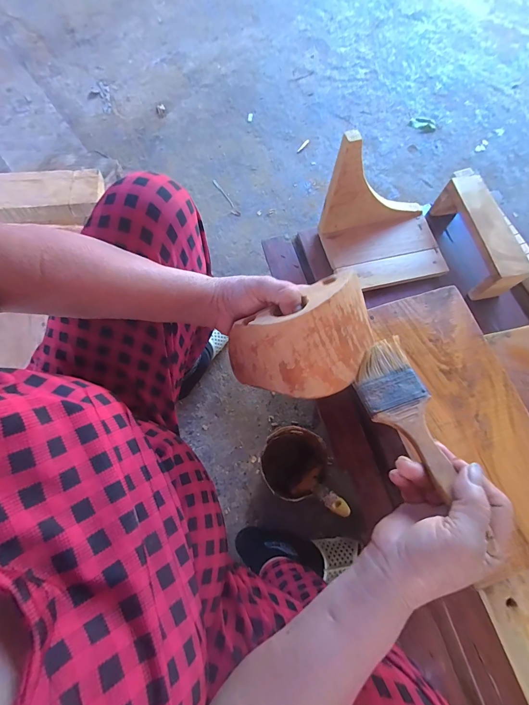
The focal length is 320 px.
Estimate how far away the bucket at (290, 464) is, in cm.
59.6
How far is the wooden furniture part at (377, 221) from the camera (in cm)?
51.4
